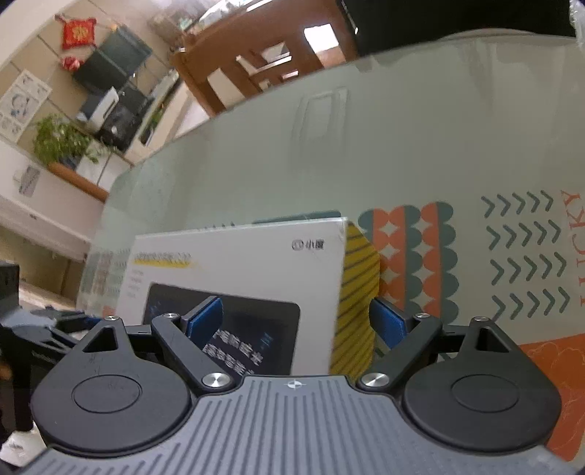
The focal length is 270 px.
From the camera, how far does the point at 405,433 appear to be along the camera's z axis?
38 mm

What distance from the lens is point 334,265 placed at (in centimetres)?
13.9

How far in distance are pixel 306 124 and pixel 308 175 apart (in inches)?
3.10

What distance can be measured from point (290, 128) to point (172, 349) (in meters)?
0.298

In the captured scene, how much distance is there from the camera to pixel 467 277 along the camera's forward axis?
15.9 cm

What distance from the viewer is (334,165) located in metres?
0.257

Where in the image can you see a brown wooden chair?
(256,62)

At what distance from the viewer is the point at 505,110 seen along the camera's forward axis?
0.586 ft

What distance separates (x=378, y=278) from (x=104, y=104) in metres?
2.751

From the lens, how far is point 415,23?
11.06 inches

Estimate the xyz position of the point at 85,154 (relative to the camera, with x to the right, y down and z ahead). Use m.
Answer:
(-1.837, -0.706, 1.747)

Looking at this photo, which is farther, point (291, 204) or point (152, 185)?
point (152, 185)

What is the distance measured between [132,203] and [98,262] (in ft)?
0.574

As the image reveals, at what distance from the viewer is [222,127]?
0.405 meters

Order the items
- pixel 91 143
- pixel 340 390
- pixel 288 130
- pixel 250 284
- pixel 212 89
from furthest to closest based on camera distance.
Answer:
pixel 91 143 → pixel 212 89 → pixel 288 130 → pixel 250 284 → pixel 340 390

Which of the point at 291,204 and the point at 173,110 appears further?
the point at 173,110

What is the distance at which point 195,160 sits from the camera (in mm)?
408

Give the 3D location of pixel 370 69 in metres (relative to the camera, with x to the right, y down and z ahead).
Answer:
(0.093, -0.209, 0.287)
